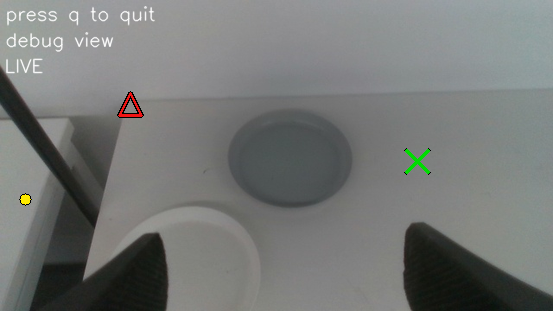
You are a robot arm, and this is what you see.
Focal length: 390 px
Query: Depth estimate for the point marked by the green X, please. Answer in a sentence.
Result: The depth is 611 mm.
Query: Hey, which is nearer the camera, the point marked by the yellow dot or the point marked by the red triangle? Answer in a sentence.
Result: That would be the point marked by the yellow dot.
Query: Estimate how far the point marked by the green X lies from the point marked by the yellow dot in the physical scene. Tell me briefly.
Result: Straight line: 577 mm.
